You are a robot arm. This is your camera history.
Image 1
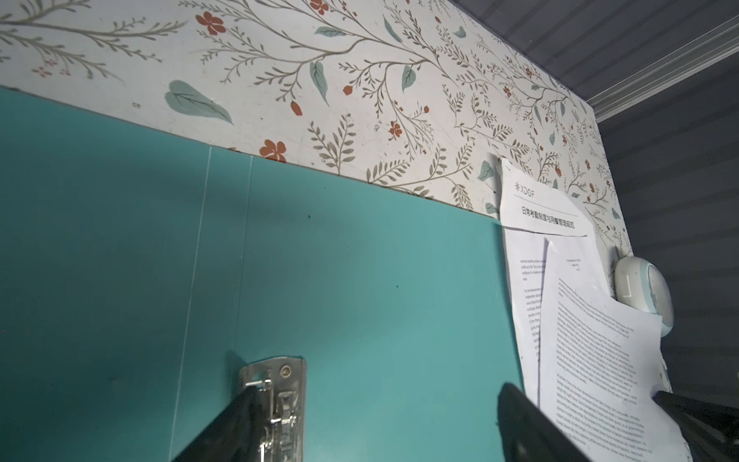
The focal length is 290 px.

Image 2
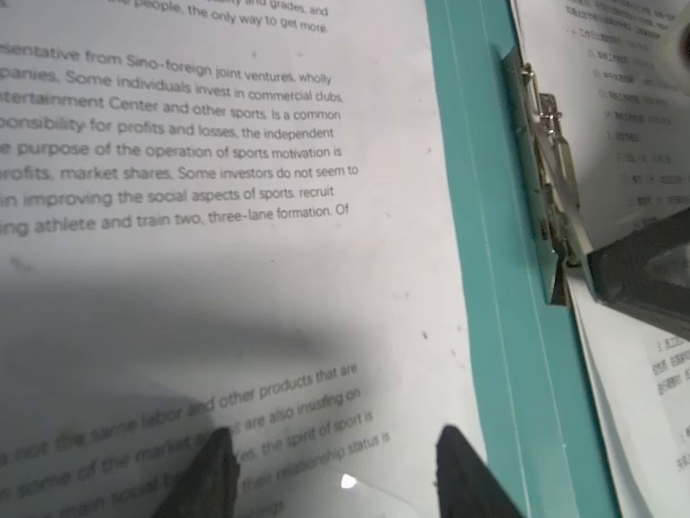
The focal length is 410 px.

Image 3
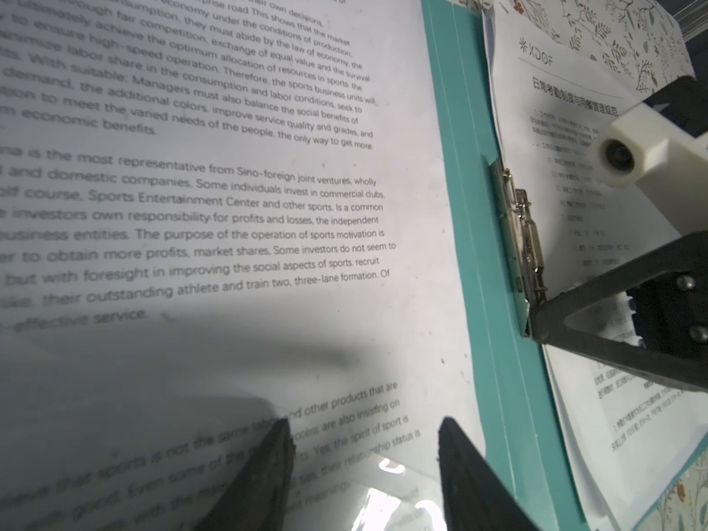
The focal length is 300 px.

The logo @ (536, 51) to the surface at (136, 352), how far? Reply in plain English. I'd say 31.1cm.
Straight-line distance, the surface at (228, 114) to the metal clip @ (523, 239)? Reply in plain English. They're about 15.9cm apart.
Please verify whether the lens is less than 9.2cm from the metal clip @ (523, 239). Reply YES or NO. NO
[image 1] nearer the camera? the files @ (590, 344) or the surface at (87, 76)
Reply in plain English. The surface at (87, 76) is closer.
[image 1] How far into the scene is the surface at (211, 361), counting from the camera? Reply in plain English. I'd estimate 13.5cm.
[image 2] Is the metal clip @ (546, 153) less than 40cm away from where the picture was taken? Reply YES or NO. YES
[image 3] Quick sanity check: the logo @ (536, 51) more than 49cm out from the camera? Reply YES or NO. NO
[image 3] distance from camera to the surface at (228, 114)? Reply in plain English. Roughly 11.4cm from the viewpoint.
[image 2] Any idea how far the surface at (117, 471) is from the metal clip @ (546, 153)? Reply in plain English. Estimated: 16.6cm.
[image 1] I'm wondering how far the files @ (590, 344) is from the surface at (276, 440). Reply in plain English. 35.8cm or so.
